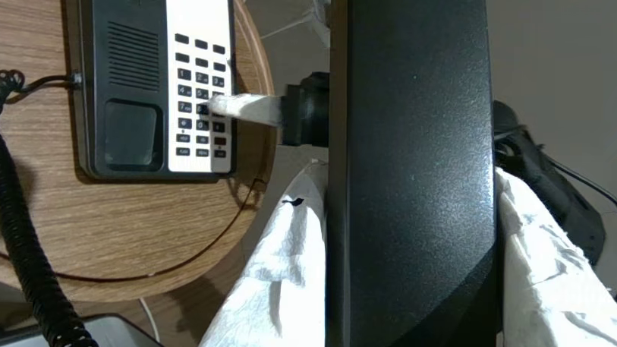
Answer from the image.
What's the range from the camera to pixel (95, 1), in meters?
roughly 0.426 meters
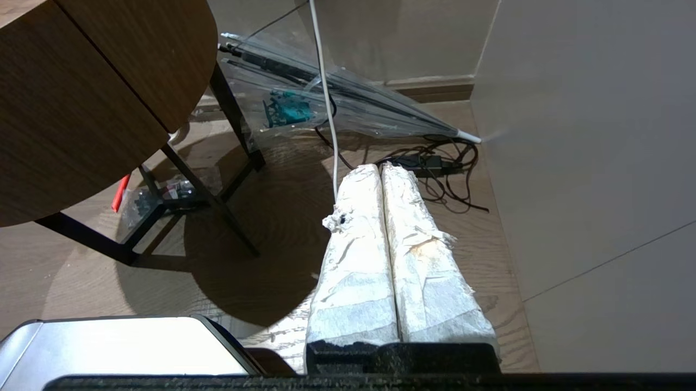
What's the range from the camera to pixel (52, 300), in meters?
roughly 0.739 meters
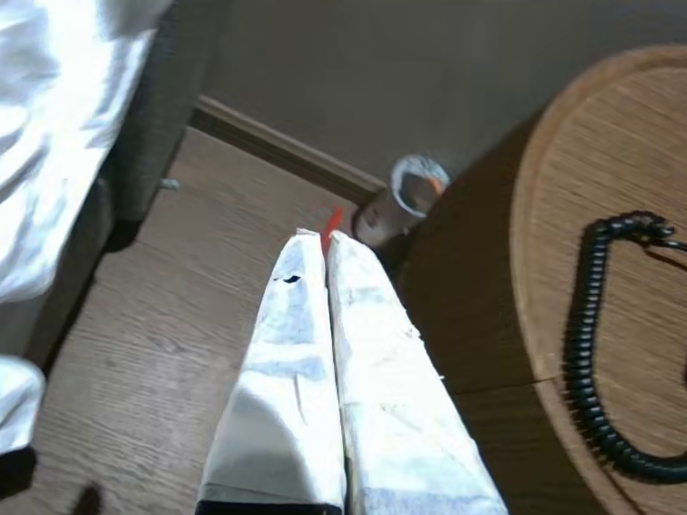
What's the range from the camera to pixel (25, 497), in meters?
roughly 0.756 meters
